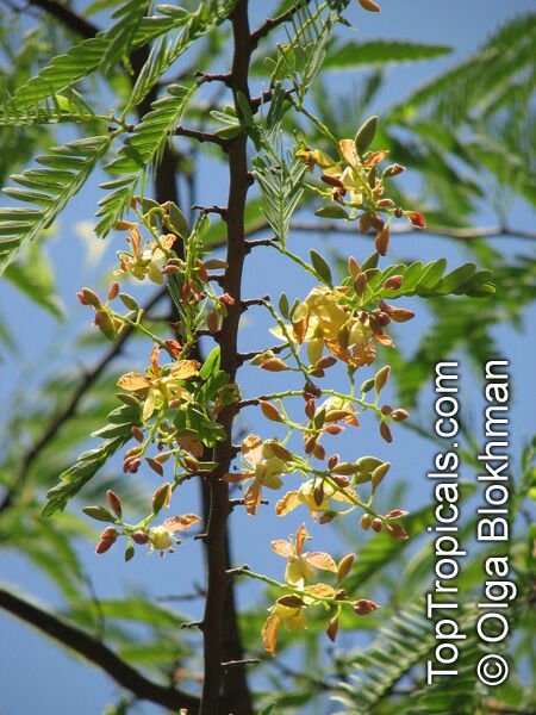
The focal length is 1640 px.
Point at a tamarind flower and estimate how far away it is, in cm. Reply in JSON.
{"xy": [334, 329], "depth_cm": 52.9}
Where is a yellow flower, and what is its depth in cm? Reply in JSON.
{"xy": [160, 383], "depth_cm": 52.1}
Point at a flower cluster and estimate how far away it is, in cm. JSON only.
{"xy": [309, 590], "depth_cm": 55.0}
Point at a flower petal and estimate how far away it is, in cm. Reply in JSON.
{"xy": [270, 634], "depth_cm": 54.0}
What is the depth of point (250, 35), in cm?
53.5
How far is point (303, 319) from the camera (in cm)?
52.8
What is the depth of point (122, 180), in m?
0.537
